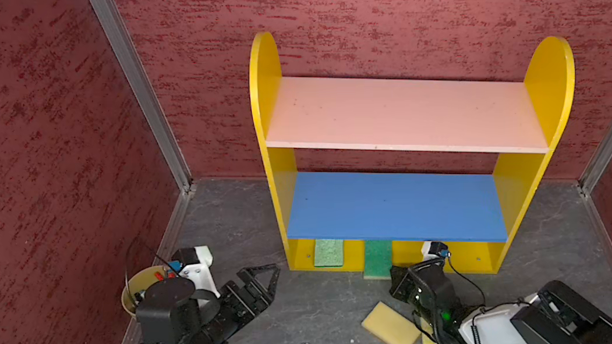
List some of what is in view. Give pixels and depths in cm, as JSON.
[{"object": "green cellulose sponge", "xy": [328, 252], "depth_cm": 103.9}]
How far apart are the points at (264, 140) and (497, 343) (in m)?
0.510
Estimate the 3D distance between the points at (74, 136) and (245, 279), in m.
0.493
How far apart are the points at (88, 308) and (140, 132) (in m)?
0.447
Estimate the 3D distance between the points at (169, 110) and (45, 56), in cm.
36.1
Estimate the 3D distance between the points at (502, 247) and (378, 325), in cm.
33.1
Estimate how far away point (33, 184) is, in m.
0.708
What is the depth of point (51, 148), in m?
0.749
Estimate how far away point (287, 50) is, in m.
0.957
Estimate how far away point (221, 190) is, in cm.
121.8
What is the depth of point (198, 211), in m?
1.167
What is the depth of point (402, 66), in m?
0.986
